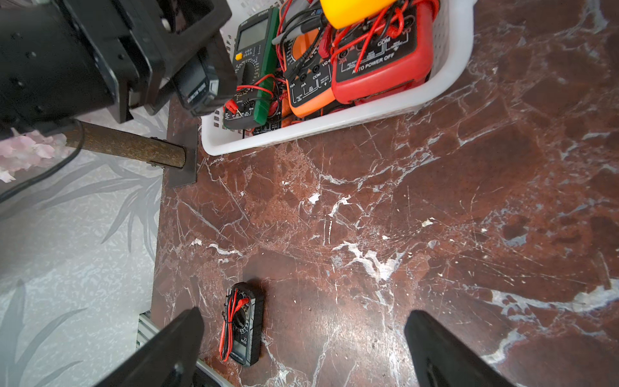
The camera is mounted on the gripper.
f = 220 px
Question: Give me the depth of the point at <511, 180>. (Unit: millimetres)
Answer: 216 millimetres

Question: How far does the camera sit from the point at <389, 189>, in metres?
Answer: 0.282 metres

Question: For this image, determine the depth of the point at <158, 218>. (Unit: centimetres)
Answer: 71.4 centimetres

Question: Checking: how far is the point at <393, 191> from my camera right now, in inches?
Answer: 11.0 inches

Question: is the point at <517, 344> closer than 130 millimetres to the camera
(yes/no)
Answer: No

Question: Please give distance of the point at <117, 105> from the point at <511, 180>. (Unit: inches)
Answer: 13.7 inches

